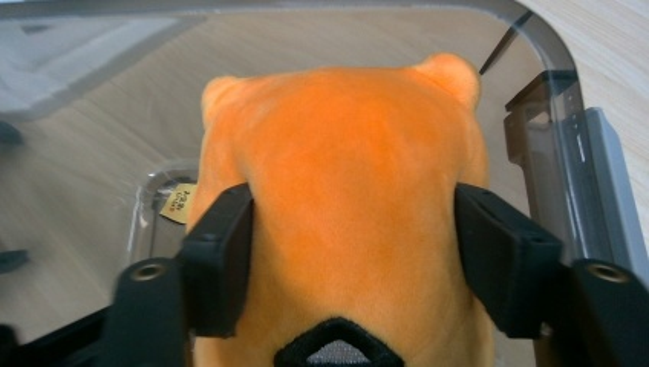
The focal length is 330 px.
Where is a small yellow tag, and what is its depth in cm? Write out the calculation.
Position in the image: (175, 210)
Opposite edges: (172, 219), (182, 184)
Apparent size = √((182 - 172)² + (219 - 184)²) = 36 px
Physical size ≈ 2.6 cm
Depth = focal length · physical size / apparent size = 330 · 2.6 / 36 = 23.8 cm
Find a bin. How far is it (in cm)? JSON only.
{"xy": [109, 64], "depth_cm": 26.6}
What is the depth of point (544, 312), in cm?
6.7
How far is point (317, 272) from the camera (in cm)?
7.9
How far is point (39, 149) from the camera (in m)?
0.256
